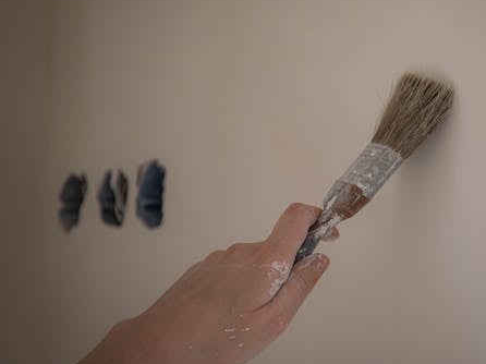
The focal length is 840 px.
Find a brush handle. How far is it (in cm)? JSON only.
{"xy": [332, 214], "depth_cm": 56.6}
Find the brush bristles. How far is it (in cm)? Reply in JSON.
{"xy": [413, 112], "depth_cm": 56.4}
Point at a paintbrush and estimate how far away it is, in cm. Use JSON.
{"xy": [383, 152], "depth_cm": 56.3}
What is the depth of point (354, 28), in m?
0.619
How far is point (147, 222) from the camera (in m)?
0.762
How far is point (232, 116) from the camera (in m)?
0.695
